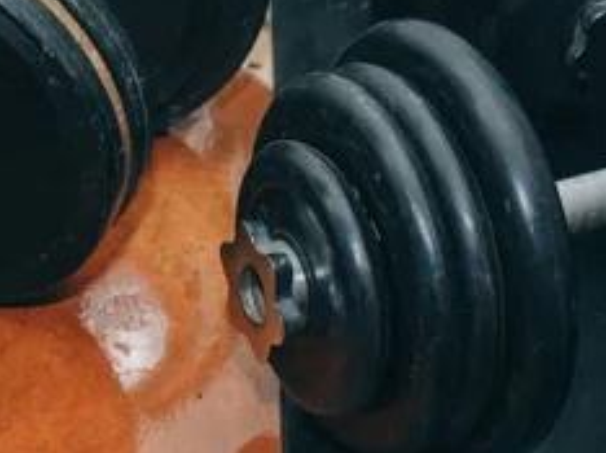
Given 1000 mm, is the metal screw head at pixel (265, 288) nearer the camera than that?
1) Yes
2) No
2) No
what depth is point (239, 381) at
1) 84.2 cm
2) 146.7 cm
2) 146.7 cm
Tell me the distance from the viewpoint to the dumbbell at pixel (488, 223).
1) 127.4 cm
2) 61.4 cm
1) 127.4 cm
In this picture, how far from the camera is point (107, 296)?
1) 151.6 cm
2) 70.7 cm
1) 151.6 cm
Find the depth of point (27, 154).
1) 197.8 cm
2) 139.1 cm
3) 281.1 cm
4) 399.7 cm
2) 139.1 cm
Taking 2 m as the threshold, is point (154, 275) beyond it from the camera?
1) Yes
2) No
2) No
